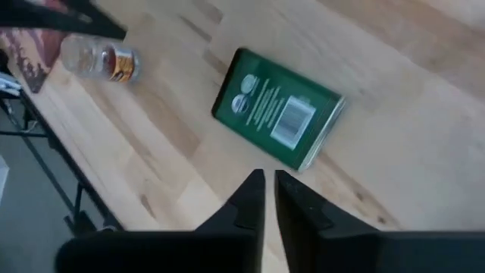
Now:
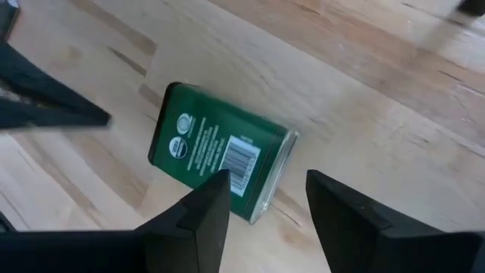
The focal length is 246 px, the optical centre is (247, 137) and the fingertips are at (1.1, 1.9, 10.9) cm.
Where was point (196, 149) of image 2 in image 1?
[257, 106]
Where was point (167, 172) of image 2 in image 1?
[227, 125]
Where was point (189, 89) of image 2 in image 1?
[255, 53]
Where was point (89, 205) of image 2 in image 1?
[146, 152]
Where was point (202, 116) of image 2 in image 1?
[266, 77]
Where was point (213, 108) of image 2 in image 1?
[276, 71]
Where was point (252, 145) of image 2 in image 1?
[309, 104]
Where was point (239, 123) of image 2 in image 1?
[298, 87]
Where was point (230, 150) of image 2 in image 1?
[288, 109]
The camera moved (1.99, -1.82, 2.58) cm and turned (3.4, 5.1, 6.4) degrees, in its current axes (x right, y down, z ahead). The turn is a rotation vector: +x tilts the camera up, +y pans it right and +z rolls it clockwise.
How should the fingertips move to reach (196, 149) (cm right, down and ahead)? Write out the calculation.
Same point in image 1: (257, 106)
Lens distortion: small
Without the rotation = (257, 106) rotated by (-3.4, -5.1, -6.4) degrees = (232, 121)
Parallax in x = 232 − 196 = 36 px
Pixels from centre = 232 − 247 = -15 px
Depth = (focal length × move right − pixels from centre × move ahead) ÷ parallax = (246 × 1.99 − (-15) × 2.58) ÷ 36 = (489.54 − (-38.7)) ÷ 36 = 528.24 ÷ 36 = 14.7 cm
Right of the camera = (x − centre x) × depth ÷ focal length = (196 − 247) × 14.7 ÷ 246 = -3.0 cm
Down from the camera = (y − centre y) × depth ÷ focal length = (149 − 137) × 14.7 ÷ 246 = 0.7 cm
Offset = (right, down, depth) − fingertips = (-3.0, 0.7, 14.7) − (1.1, 1.9, 10.9) = (-4.1, -1.2, 3.8) cm
Between the fingers? no
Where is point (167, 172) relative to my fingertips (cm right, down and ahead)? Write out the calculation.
Same point in image 1: (227, 125)
Lens distortion: small
Without the rotation = (227, 125) rotated by (-3.4, -5.1, -6.4) degrees = (204, 143)
Parallax in x = 204 − 167 = 37 px
Pixels from centre = 204 − 247 = -43 px
Depth = (focal length × move right − pixels from centre × move ahead) ÷ parallax = (246 × 1.99 − (-43) × 2.58) ÷ 37 = (489.54 − (-110.94)) ÷ 37 = 600.48 ÷ 37 = 16.2 cm
Right of the camera = (x − centre x) × depth ÷ focal length = (167 − 247) × 16.2 ÷ 246 = -5.3 cm
Down from the camera = (y − centre y) × depth ÷ focal length = (172 − 137) × 16.2 ÷ 246 = 2.3 cm
Offset = (right, down, depth) − fingertips = (-5.3, 2.3, 16.2) − (1.1, 1.9, 10.9) = (-6.4, 0.4, 5.3) cm
Between the fingers? no
